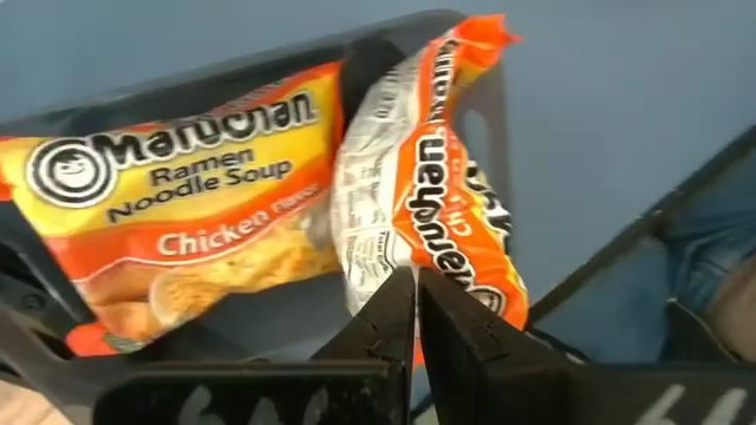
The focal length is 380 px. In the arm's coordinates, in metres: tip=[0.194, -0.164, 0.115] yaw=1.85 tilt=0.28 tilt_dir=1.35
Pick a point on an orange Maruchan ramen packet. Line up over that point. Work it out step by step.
Orange Maruchan ramen packet: at (418, 213)
Spot straight below the gripper: (345, 152)
Error right in the image ≈ 0.003 m
Error up in the image ≈ 0.017 m (measured in the arm's xy plane; from this camera angle, the point appears below the landing spot)
Image right, in the arm's axes = (cos(yaw), sin(yaw)) = (cos(1.85), sin(1.85)) = (-0.276, 0.961)
Image up, in the arm's axes = (-sin(yaw), cos(yaw)) = (-0.961, -0.276)
Move = error right * image right + error up * image up = 0.003 * (-0.276, 0.961) + 0.017 * (-0.961, -0.276) = (-0.017, -0.002) m
New position = tip + move = (0.194, -0.164) + (-0.017, -0.002) = (0.177, -0.166) m
Length of the move = sqrt((-0.017)^2 + (-0.002)^2) = 0.017 m
Lined up to begin with (within 0.02 m)? 0.017 < 0.02, so yes
